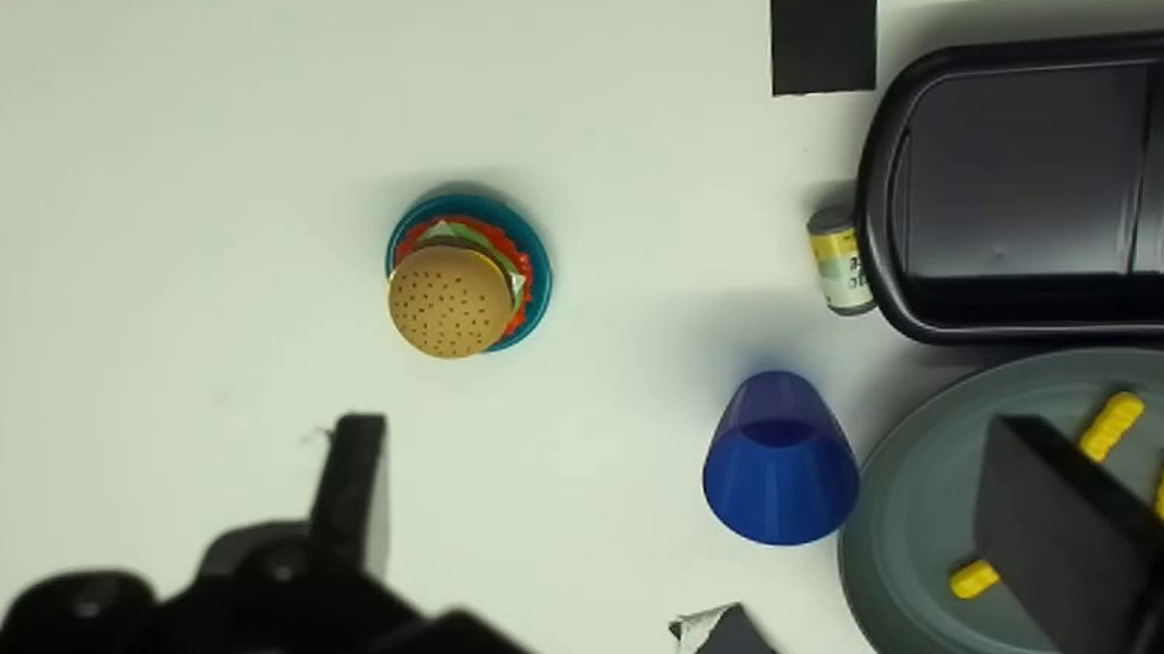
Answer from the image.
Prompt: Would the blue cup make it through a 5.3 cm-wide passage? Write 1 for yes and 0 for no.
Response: 0

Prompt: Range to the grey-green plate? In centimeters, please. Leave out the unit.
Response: 66.2

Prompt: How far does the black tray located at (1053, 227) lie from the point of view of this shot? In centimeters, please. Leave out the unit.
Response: 55.9

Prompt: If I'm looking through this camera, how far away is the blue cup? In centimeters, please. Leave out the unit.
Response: 56.5

